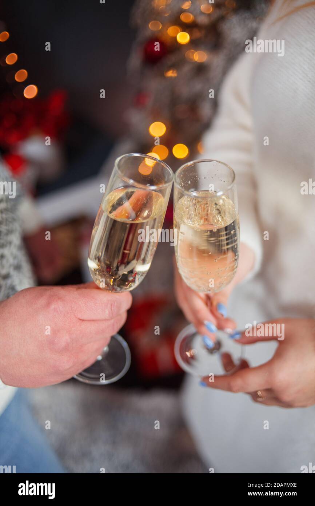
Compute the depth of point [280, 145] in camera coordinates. 52.9 cm, roughly.
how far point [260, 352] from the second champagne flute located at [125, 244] Estimated: 25.1 cm.
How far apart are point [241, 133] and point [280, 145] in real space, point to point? Approximately 8.7 cm.
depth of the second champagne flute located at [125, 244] Roughly 45.1 cm.
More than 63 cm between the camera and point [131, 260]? No.
